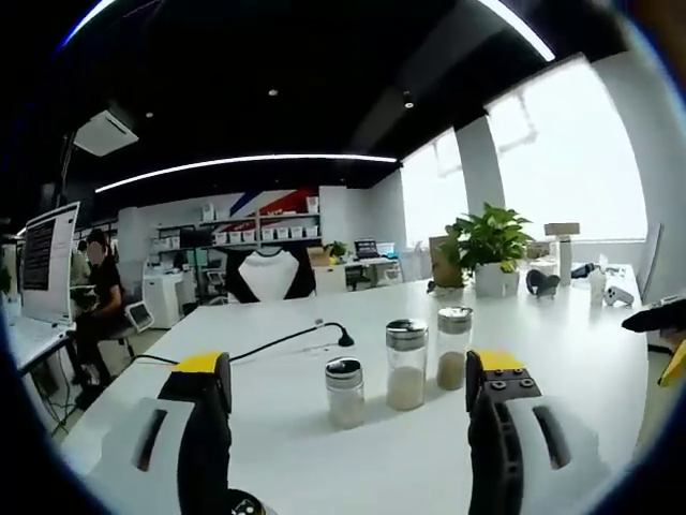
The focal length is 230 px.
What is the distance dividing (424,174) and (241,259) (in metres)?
3.381

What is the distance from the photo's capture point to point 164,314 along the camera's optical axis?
86.70 inches

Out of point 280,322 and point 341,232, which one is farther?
point 341,232

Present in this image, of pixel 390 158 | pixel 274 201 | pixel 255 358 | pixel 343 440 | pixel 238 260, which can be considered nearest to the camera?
pixel 343 440

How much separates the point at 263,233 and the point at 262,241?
19.5cm

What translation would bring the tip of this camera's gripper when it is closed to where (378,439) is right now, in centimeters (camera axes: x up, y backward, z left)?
(-16.6, -7.4, -3.7)

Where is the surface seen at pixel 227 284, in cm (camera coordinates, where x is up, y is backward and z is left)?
(-14.6, -99.5, 60.5)

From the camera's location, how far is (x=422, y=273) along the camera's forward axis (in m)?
1.894

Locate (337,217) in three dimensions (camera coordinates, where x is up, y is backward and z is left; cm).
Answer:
(88.6, -519.1, 29.9)

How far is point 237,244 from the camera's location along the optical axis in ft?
14.925

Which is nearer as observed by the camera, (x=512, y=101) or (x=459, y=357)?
(x=459, y=357)

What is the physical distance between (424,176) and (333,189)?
2.370 m

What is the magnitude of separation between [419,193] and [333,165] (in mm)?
2010

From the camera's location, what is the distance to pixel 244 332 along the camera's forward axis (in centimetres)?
58.5

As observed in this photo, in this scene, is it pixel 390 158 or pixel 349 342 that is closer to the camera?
pixel 349 342

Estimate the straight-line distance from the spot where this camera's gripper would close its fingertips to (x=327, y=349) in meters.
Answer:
0.387

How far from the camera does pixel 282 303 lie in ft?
3.180

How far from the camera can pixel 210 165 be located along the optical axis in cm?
361.3

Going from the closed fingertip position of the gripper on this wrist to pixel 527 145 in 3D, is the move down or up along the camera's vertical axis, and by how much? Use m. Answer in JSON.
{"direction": "up", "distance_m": 1.233}

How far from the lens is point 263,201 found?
15.967 ft

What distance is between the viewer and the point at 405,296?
0.931 meters

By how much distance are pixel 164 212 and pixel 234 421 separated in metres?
5.749

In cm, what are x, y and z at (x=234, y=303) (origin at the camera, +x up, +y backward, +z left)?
(-23.1, -97.5, 56.1)

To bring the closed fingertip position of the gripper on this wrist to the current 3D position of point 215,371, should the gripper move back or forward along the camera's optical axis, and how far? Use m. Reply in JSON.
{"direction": "back", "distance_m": 0.049}

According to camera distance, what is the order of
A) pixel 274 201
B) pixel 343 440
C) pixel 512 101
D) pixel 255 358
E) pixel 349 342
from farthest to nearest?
pixel 274 201 > pixel 512 101 > pixel 349 342 > pixel 255 358 > pixel 343 440

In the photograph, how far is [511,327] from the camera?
0.437m

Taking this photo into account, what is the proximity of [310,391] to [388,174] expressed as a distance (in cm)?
487.7
